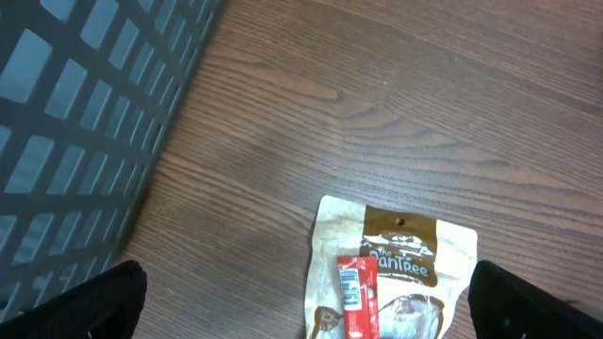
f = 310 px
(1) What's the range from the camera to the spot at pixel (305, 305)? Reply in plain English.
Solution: The distance from the camera to the spot at pixel (305, 305) comes out to 11.1 in.
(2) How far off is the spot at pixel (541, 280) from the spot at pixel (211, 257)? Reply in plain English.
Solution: Taking depth into account, the spot at pixel (211, 257) and the spot at pixel (541, 280) are 12.6 in apart.
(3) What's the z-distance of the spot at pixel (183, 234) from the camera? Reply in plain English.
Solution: Seen from the camera, the spot at pixel (183, 234) lies at a depth of 11.4 in.
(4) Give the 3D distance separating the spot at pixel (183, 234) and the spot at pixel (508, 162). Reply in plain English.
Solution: The direct distance between the spot at pixel (183, 234) and the spot at pixel (508, 162) works out to 13.0 in.
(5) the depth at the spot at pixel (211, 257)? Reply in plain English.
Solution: Along the camera's viewing axis, the spot at pixel (211, 257) is 11.3 in out.
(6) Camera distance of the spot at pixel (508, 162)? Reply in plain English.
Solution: The spot at pixel (508, 162) has a depth from the camera of 12.1 in.
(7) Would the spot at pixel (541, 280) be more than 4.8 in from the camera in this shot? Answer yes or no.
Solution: Yes
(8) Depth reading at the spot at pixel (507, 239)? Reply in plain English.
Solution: The distance from the camera to the spot at pixel (507, 239) comes out to 11.7 in.
